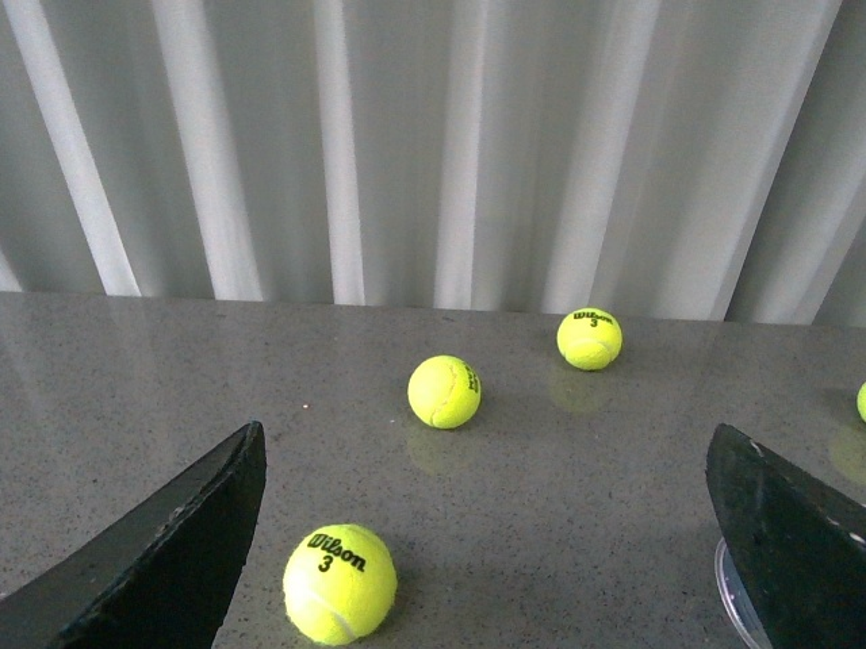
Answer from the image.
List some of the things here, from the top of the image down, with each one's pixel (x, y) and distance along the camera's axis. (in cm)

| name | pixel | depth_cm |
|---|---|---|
| yellow tennis ball | [589, 338] | 57.7 |
| yellow tennis ball | [444, 391] | 47.2 |
| yellow tennis ball | [340, 582] | 30.9 |

